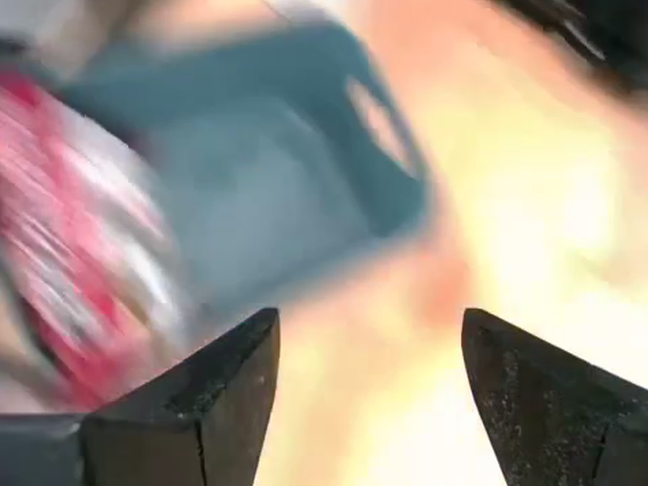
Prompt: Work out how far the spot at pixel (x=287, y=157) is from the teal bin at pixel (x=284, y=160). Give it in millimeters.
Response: Around 3mm, point to point.

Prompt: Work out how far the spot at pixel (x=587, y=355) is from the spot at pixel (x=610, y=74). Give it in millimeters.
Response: Around 265mm, point to point.

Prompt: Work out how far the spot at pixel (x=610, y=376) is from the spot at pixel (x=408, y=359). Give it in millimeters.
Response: Around 231mm, point to point.

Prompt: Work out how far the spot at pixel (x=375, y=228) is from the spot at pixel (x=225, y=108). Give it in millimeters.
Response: Around 126mm, point to point.

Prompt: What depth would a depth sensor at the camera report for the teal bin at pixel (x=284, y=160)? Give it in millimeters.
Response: I'd estimate 304mm.

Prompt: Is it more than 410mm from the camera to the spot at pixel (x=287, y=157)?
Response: no

